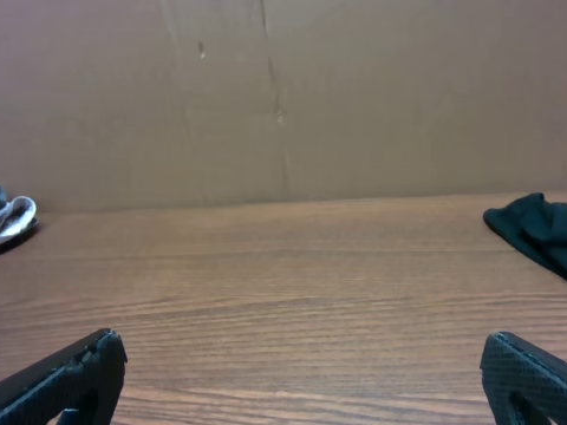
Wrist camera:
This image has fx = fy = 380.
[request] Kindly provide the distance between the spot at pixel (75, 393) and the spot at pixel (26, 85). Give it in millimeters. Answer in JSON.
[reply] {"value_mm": 712}
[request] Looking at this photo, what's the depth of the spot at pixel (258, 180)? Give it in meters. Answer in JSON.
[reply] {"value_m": 0.653}
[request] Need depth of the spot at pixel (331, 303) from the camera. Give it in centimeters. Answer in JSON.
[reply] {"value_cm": 39.8}
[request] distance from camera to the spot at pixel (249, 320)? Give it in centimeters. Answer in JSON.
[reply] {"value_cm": 39.2}
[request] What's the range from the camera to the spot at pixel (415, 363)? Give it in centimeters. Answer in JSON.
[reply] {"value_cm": 31.6}
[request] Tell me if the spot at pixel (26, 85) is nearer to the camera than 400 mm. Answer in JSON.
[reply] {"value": false}
